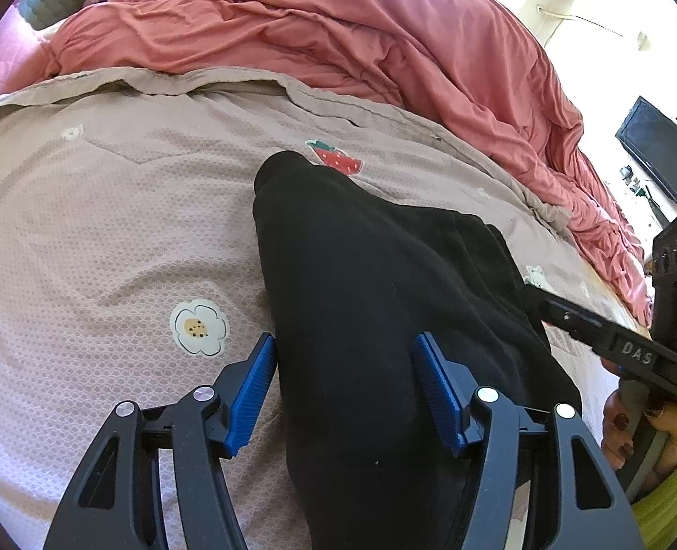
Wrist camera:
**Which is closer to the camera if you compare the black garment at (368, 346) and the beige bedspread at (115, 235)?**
The black garment, by the look of it.

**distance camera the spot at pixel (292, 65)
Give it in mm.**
I'd estimate 362 millimetres.

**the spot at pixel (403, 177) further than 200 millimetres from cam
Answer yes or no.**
yes

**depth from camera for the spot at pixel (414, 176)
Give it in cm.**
Estimated at 32.9 centimetres.

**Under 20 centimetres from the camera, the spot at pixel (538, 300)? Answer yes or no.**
yes

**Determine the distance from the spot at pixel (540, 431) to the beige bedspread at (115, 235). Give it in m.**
I'd say 0.240 metres.

